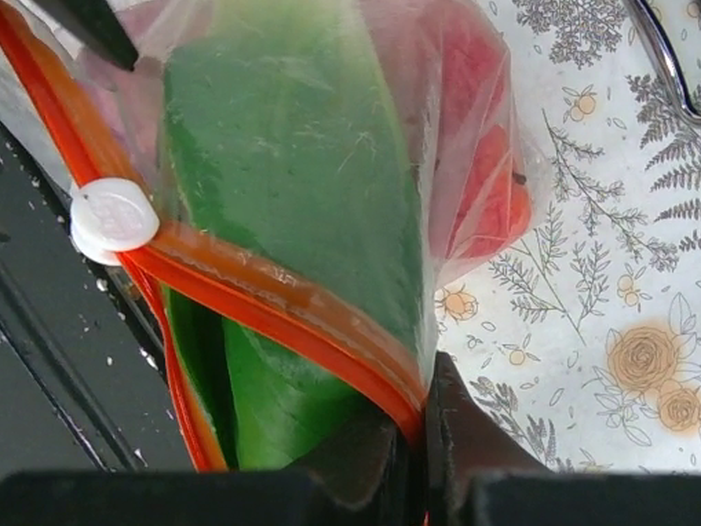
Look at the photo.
<question>Camera distance of pixel (685,72), in inches?</question>
<answer>roughly 12.5 inches</answer>
<question>Which is the far one, pixel (238,280) or pixel (281,33)?</question>
<answer>pixel (281,33)</answer>
<question>What's the range from the camera to pixel (288,94), in inches?</question>
<answer>roughly 5.2 inches</answer>
<question>what depth is pixel (591,284) at
Give it in inches.</question>
<answer>roughly 13.1 inches</answer>
<question>What's the depth to pixel (442,408), in inches?</question>
<answer>roughly 3.9 inches</answer>
<question>Give the depth of pixel (310,138) relative to the camera. Give it in inches.</question>
<answer>roughly 5.1 inches</answer>
<question>Give the 3D distance separating pixel (442,408) and pixel (288,94). Give it in inches.</question>
<answer>roughly 3.0 inches</answer>
